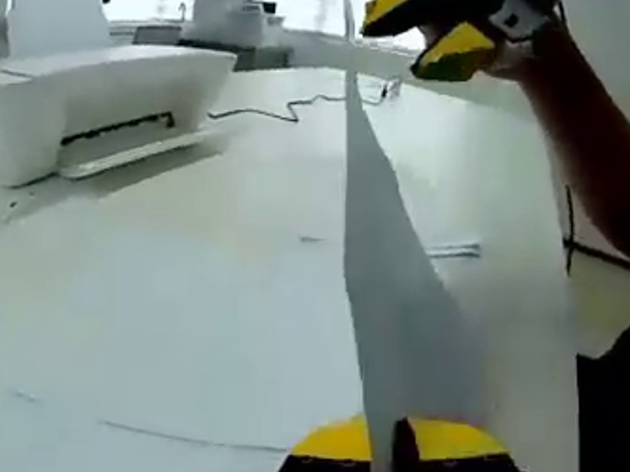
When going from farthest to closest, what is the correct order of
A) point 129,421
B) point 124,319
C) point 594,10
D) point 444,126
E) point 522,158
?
1. point 594,10
2. point 444,126
3. point 522,158
4. point 124,319
5. point 129,421

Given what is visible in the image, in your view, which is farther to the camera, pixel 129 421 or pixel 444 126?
pixel 444 126

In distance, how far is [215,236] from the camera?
1.286 ft

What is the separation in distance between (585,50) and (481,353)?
232.2cm

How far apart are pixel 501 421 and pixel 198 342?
21.2cm

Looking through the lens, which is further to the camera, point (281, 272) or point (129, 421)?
point (281, 272)

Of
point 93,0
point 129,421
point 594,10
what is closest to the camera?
point 129,421

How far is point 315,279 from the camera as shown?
348mm

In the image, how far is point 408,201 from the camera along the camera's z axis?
0.523 metres

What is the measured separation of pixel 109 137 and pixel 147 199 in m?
0.208

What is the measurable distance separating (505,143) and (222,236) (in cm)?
91.0

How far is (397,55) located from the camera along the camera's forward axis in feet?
7.595

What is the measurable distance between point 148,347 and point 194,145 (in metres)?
0.438

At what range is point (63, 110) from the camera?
16.16 inches

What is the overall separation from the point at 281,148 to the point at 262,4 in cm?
219.4

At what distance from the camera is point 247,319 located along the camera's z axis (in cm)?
29.4

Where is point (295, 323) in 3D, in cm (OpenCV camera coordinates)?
(-1.6, 6.5, 29.6)

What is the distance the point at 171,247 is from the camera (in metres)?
0.363

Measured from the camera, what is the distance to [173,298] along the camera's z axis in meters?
0.302

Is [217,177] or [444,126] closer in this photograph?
[217,177]

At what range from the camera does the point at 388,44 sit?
2315mm

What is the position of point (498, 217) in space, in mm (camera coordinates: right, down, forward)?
(258, -27, 524)

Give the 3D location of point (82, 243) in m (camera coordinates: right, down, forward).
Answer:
(-0.232, 0.008, 0.347)
